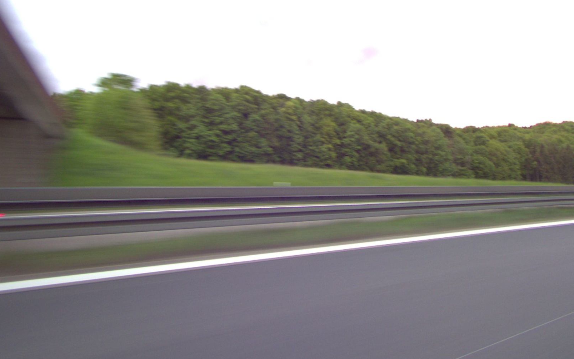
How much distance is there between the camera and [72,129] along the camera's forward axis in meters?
28.3

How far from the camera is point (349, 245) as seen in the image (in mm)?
7221

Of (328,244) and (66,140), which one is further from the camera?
(66,140)

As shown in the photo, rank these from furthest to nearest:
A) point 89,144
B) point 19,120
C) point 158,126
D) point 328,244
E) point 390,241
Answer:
1. point 158,126
2. point 89,144
3. point 19,120
4. point 390,241
5. point 328,244

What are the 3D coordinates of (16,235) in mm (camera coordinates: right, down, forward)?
(-3821, 762, 4926)

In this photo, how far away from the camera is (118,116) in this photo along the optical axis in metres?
36.1

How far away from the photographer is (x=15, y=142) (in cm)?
1692

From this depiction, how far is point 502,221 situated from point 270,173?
62.4 feet

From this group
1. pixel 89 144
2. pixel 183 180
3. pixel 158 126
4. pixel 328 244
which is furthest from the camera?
pixel 158 126

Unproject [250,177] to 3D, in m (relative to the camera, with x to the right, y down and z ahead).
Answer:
(-2.78, -0.11, 26.72)

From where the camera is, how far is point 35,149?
17359 millimetres

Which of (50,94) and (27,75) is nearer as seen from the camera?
(27,75)

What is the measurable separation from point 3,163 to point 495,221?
21105mm

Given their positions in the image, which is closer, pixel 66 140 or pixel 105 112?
pixel 66 140

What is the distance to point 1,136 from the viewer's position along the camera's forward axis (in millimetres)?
16648

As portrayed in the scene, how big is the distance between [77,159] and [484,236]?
2369 centimetres

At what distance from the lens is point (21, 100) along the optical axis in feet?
50.0

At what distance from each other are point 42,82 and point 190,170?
11327mm

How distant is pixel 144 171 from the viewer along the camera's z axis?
2378cm

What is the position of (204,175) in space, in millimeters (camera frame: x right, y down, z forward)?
(-6040, -302, 25633)

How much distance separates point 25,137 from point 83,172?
16.7 ft

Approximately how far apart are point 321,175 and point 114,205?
24717 millimetres

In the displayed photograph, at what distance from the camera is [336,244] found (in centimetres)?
730
